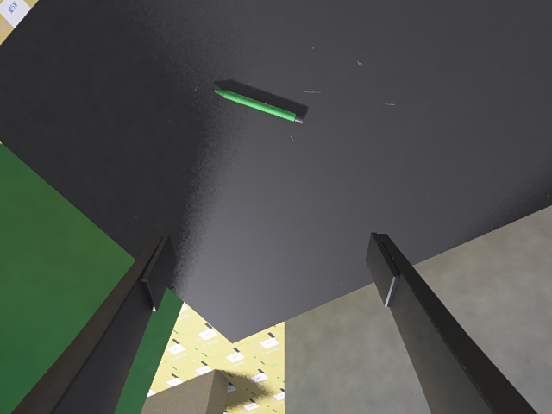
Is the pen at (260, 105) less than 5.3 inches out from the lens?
No
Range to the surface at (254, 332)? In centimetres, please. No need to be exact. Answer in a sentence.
The surface at (254, 332) lies at roughly 51 centimetres from the camera.
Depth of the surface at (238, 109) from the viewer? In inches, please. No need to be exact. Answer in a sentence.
From the viewpoint of this photo, the surface at (238, 109) is 13 inches away.
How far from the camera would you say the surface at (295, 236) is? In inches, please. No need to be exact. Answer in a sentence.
The distance between the lens and the surface at (295, 236) is 16 inches.
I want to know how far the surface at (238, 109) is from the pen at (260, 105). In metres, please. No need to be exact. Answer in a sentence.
As the crow flies, the surface at (238, 109) to the pen at (260, 105) is 0.03 metres.
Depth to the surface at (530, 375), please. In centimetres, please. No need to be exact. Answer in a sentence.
From the viewpoint of this photo, the surface at (530, 375) is 41 centimetres away.
